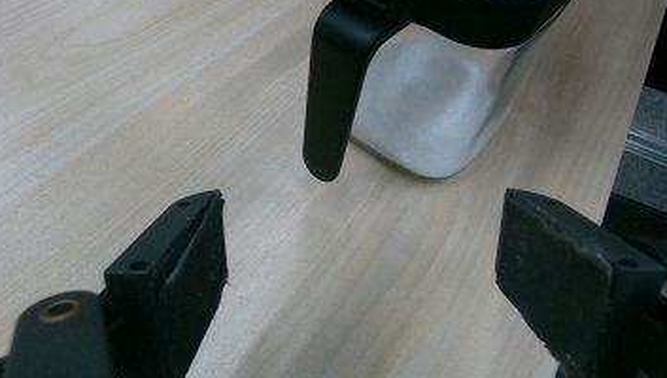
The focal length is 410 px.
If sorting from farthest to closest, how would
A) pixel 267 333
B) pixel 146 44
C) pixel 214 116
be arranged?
pixel 146 44, pixel 214 116, pixel 267 333

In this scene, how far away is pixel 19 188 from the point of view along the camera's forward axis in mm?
156

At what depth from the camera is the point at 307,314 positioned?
0.450 ft

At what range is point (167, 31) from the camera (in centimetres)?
22.4

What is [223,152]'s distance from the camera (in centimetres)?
17.6

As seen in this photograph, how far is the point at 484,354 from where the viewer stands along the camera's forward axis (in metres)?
0.13

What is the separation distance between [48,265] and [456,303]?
0.14 metres

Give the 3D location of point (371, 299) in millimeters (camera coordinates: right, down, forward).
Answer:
(13, 38, 142)

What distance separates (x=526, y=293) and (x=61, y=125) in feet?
0.63

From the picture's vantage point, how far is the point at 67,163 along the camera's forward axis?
16.5 cm

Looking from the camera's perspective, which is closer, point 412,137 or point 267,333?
point 267,333

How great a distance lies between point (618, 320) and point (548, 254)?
0.02 metres

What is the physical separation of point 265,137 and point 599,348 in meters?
0.15

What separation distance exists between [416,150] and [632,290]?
0.12 m

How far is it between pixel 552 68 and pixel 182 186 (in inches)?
8.11

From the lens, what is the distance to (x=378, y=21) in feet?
0.36

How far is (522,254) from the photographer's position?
8.8 cm

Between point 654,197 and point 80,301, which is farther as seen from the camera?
point 654,197

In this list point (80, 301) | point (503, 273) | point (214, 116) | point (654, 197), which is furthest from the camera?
point (654, 197)

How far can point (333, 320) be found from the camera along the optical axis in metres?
0.14

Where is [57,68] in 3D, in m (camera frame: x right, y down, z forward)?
(-0.137, -0.059, 0.199)

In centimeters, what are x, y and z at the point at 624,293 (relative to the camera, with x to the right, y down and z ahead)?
(4.6, 1.6, 6.4)
